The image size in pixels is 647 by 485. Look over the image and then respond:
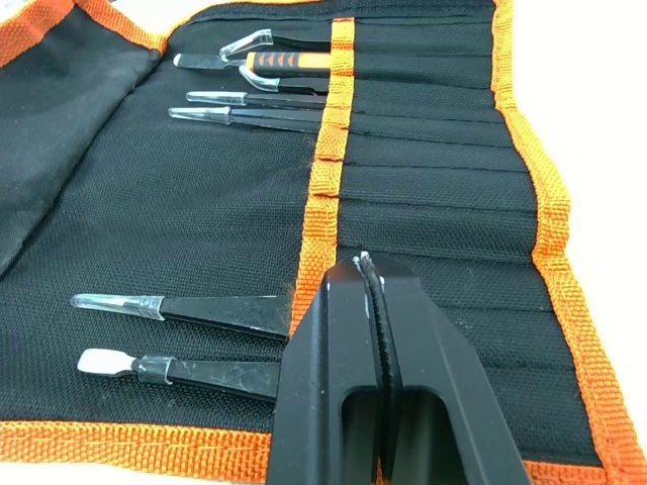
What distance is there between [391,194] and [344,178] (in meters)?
0.016

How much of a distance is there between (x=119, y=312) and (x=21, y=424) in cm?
3.0

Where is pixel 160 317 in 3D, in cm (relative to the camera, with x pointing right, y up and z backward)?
(-4.2, -1.9, -10.0)

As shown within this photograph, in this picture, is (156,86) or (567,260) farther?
(156,86)

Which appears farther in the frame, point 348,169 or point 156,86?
point 156,86

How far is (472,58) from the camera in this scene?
6.74 inches

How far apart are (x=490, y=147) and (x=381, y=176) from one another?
0.044 meters

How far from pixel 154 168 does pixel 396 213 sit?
0.284 ft

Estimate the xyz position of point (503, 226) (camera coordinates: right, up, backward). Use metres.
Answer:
(0.051, 0.004, -0.113)

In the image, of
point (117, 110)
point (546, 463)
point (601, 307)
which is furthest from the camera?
point (117, 110)

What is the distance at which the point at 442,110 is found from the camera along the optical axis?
0.153 meters

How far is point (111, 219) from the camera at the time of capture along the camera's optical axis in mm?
126

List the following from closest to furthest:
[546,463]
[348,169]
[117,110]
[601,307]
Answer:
[546,463]
[601,307]
[348,169]
[117,110]

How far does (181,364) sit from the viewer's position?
9.2 centimetres

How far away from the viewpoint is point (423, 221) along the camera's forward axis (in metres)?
0.114

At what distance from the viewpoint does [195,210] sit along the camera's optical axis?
128 mm

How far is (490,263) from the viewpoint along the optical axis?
0.111m

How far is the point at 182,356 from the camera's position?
96 millimetres

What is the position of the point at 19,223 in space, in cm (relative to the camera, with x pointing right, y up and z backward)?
(-9.1, 0.5, -11.7)

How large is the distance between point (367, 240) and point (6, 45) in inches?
6.04

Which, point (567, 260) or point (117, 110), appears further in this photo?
point (117, 110)

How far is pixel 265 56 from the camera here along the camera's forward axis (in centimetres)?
17.3

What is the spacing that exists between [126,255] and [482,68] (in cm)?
15.8
